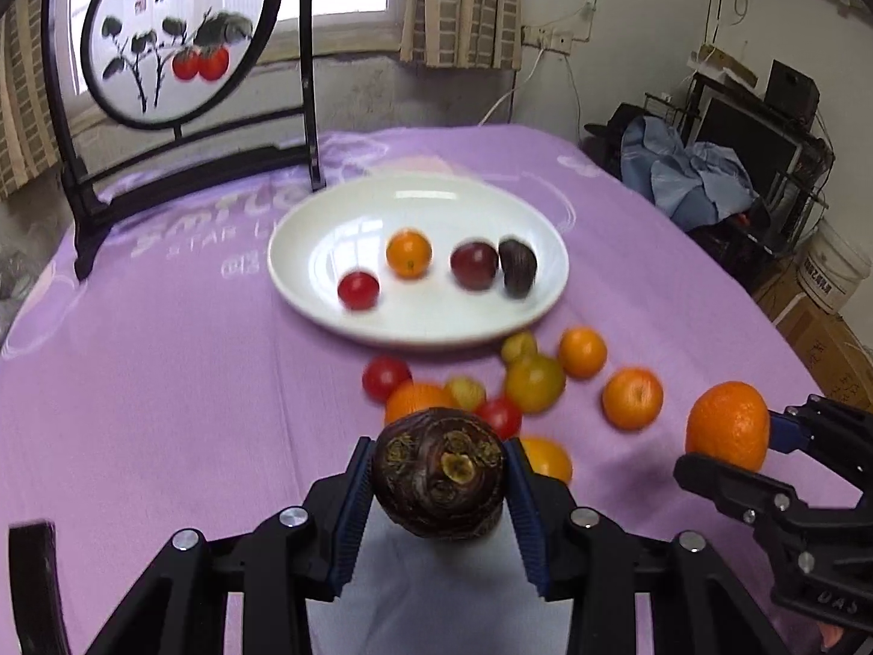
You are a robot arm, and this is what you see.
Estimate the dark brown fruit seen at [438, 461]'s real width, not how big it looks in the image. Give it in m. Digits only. 0.038
